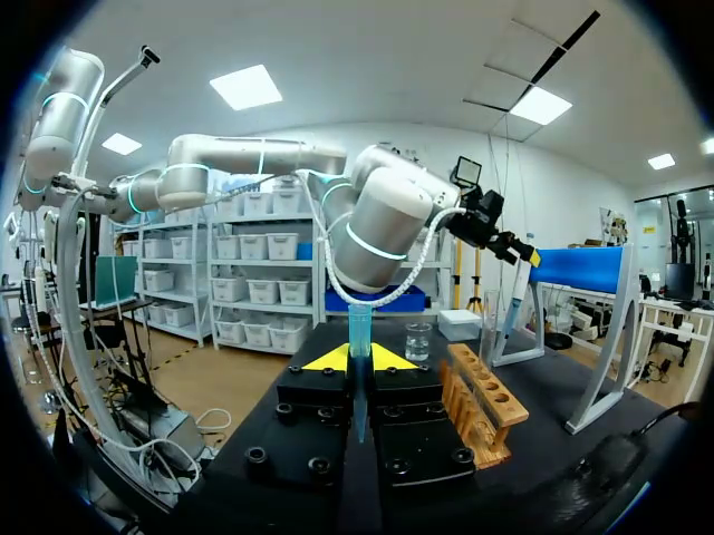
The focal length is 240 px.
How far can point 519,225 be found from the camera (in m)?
2.424

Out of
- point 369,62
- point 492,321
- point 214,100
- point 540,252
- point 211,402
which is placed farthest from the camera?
point 214,100

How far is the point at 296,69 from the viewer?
1522mm

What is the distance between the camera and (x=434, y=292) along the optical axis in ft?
8.097

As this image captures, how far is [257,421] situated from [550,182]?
379.5 centimetres

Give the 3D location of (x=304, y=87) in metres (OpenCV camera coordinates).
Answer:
(-0.569, -1.706, 1.802)

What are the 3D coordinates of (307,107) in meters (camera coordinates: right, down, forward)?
(-0.603, -1.699, 2.155)

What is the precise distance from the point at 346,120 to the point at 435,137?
1092mm

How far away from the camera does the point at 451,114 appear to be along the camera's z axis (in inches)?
85.62

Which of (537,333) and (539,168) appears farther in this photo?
(539,168)

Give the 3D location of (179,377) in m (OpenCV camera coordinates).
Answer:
(-1.527, 0.971, 1.339)

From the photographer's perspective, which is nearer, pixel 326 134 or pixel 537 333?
pixel 537 333

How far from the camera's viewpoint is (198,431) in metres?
0.667

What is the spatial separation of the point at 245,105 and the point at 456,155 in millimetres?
2468

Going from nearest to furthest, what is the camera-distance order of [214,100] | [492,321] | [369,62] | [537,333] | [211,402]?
[492,321] < [537,333] < [211,402] < [369,62] < [214,100]

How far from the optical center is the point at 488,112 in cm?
197.3

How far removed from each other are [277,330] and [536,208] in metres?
3.350

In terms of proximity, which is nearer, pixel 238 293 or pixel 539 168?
pixel 238 293

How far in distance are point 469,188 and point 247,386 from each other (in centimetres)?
258.3

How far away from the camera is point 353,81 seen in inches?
69.37

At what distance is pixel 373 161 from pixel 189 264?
10.385ft

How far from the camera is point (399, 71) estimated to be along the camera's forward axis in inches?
62.22

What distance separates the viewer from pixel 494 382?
244 mm
